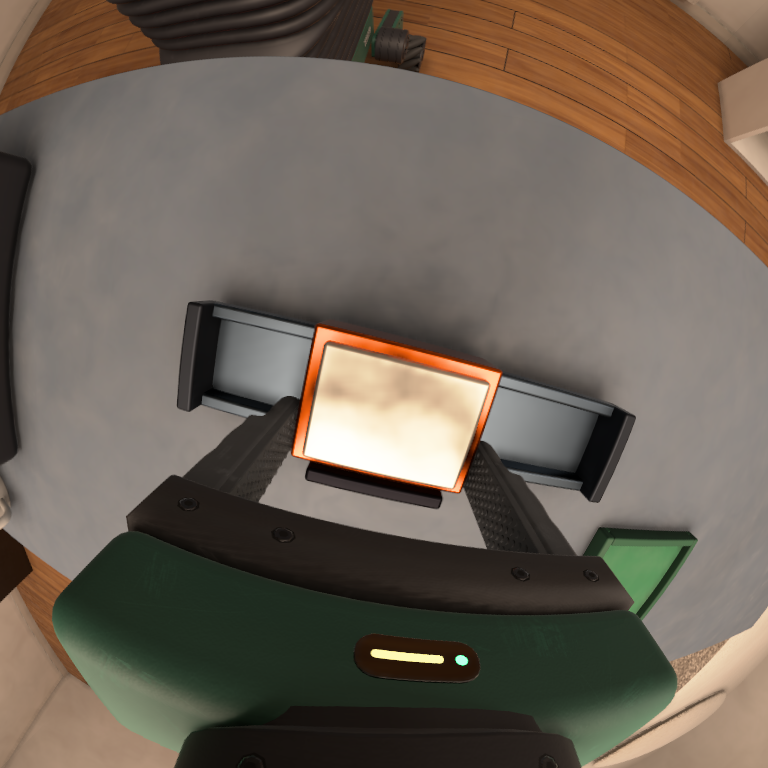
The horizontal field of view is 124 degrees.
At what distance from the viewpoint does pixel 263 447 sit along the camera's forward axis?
11.8cm

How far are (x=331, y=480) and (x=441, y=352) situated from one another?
0.265 feet

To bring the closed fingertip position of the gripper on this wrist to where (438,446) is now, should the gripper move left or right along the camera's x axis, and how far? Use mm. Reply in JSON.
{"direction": "right", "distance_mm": 25}

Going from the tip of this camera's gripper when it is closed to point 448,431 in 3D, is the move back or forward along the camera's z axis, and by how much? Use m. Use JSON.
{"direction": "back", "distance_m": 0.026}

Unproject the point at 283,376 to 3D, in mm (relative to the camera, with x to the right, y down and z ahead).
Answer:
(-57, -4, 197)

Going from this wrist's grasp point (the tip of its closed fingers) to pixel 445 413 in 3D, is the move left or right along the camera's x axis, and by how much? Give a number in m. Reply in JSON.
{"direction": "right", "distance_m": 0.027}

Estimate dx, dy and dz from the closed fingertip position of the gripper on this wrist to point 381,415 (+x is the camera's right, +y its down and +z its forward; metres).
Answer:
(-0.001, -0.016, -0.027)

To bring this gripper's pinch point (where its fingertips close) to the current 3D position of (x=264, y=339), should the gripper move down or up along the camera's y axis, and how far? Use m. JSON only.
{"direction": "up", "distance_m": 0.055}

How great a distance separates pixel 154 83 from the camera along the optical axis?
15.6cm

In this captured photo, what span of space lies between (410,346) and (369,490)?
72mm

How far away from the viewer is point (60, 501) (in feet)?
0.794

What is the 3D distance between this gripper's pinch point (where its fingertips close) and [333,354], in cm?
5.8

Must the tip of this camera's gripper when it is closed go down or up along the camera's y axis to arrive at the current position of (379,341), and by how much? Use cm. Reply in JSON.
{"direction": "up", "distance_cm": 4.9}

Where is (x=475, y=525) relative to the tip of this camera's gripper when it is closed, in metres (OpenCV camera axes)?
(0.065, 0.071, 0.051)

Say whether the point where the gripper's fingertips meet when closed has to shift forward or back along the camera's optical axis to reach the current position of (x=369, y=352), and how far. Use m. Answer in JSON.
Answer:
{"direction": "back", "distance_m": 0.033}

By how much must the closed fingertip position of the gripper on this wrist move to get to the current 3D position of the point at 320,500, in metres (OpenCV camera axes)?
(-0.043, 0.049, 0.046)

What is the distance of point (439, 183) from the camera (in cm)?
18.1

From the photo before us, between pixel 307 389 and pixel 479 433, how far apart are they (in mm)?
85

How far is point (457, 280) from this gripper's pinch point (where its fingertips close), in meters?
0.099

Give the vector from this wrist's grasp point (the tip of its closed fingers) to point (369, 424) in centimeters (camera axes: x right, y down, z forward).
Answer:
(-0.7, -1.2, -2.6)
